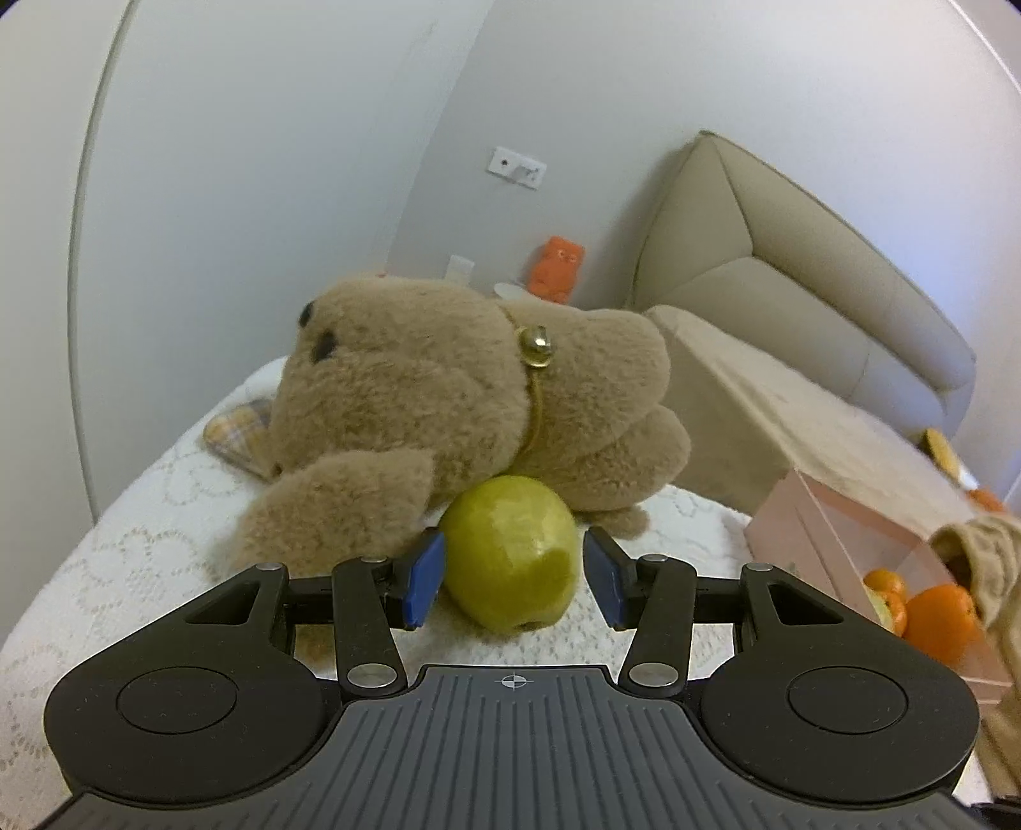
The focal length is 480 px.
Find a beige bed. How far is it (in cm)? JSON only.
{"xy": [797, 358], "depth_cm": 137.0}
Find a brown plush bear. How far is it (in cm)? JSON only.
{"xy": [459, 409], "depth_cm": 18.0}
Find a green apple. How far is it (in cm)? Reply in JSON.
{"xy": [510, 553], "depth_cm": 16.5}
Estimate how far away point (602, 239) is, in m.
1.457
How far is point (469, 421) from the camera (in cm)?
18.4
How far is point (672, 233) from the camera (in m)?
1.264
